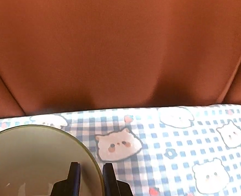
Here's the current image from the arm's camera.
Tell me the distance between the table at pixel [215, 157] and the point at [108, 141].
~10.7 in.
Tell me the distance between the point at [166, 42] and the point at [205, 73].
~5.8 in.
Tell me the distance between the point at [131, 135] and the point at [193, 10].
~12.2 in.
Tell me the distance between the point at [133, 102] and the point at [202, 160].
~9.0 in.
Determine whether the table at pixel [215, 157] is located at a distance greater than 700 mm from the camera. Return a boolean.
False
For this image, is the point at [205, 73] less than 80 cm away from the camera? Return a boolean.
True
